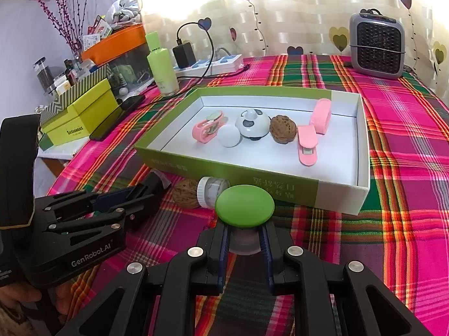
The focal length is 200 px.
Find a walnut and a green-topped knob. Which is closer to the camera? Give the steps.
Walnut: at (282, 127), depth ≈ 19.9 cm
Green-topped knob: at (244, 205), depth ≈ 10.9 cm
Comparison: 10.9 < 19.9
Answer: green-topped knob
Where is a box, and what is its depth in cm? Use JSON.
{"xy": [336, 183], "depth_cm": 12.3}
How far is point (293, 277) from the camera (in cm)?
6.6
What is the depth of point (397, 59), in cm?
25.6
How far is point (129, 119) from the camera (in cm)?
37.7
